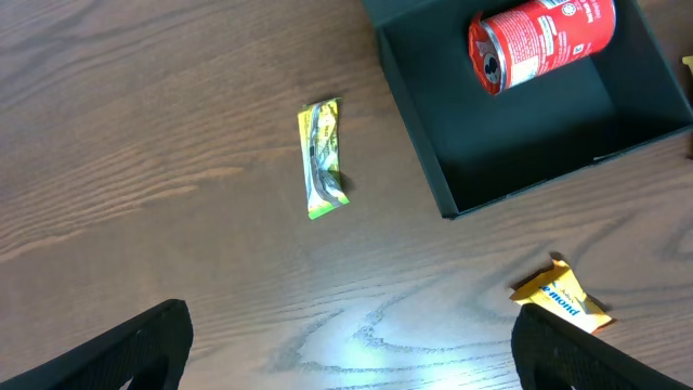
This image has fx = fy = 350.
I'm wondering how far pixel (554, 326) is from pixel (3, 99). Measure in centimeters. approximately 65.2 centimeters
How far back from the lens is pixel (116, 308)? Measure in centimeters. approximately 41.8 centimeters
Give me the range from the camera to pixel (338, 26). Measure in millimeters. approximately 396 millimeters
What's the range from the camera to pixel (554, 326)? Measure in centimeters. approximately 7.7 centimeters
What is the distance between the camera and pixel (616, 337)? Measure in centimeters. approximately 33.3 centimeters
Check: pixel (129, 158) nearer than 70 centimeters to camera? yes
